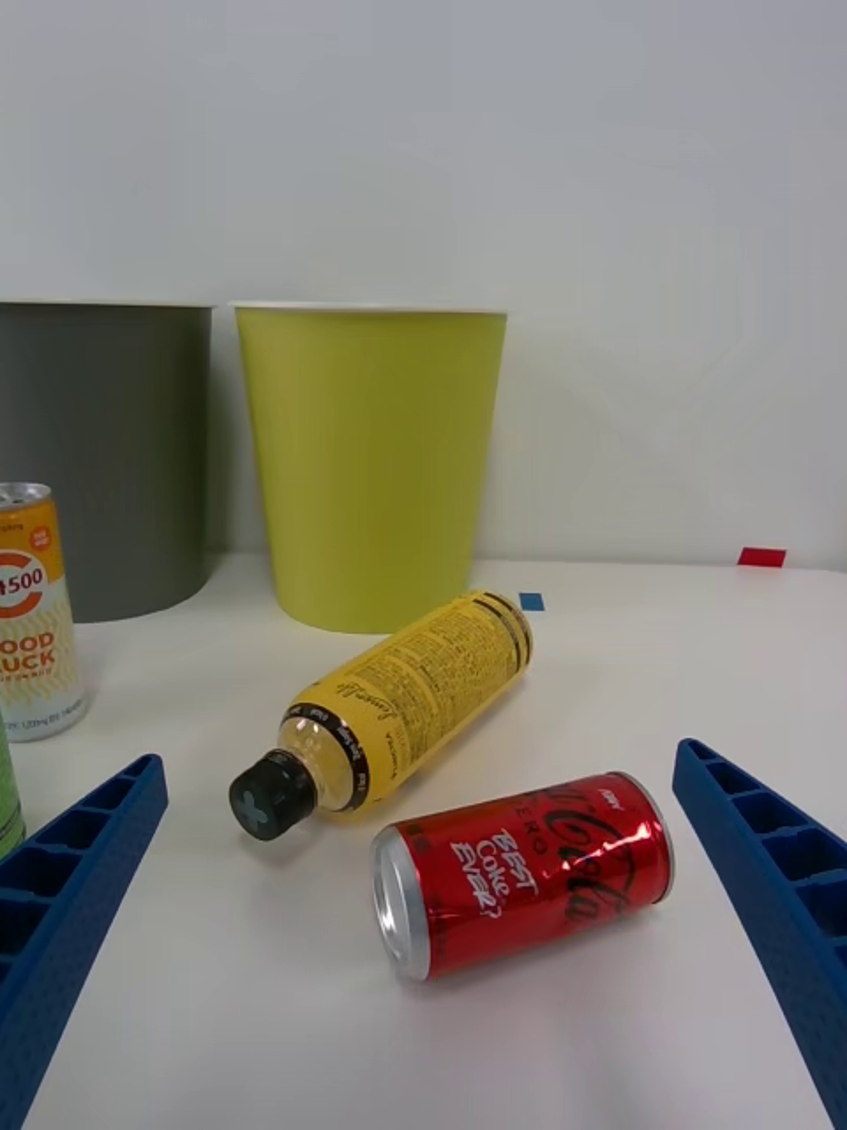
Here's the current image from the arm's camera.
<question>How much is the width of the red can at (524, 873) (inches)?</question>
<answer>2 inches</answer>
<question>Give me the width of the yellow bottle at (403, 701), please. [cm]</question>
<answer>6 centimetres</answer>
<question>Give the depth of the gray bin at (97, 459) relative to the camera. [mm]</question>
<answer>477 millimetres</answer>
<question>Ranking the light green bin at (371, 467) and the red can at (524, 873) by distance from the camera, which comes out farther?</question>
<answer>the light green bin</answer>
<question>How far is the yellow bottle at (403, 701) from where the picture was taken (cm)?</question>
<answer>32 centimetres</answer>
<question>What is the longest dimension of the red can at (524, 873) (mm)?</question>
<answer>115 millimetres</answer>
